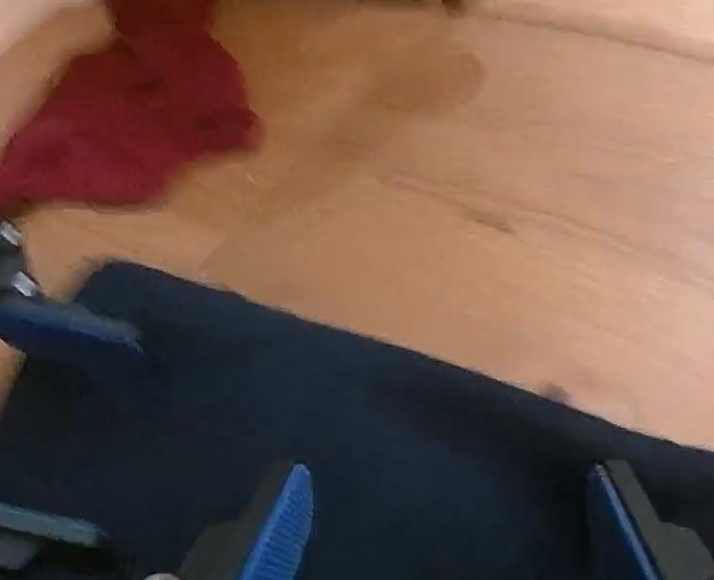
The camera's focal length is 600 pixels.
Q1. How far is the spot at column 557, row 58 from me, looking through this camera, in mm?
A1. 237 mm.

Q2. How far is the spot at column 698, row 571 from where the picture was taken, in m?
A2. 0.07 m.

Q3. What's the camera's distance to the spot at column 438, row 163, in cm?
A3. 22 cm.

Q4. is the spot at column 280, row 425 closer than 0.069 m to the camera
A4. Nope.

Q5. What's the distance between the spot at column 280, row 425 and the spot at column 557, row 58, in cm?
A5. 19 cm.

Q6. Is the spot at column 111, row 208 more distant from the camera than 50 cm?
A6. Nope.

